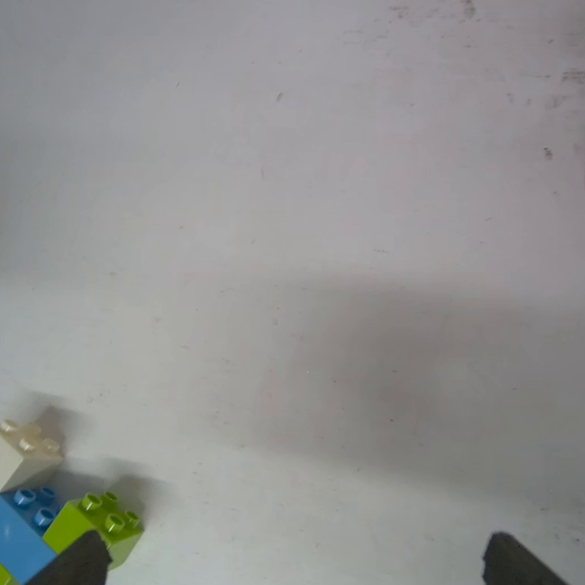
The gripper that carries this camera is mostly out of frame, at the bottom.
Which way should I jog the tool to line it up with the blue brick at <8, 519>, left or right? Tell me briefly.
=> Left, no doubt.
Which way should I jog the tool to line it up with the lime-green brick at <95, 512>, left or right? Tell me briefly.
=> Left, no doubt.
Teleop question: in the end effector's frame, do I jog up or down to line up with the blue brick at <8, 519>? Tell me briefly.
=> Move down.
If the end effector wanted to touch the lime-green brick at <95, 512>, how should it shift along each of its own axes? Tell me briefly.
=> You'd move 9.4 cm left, 6.7 cm down and 6.8 cm forward.
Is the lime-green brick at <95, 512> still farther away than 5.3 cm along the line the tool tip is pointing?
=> yes
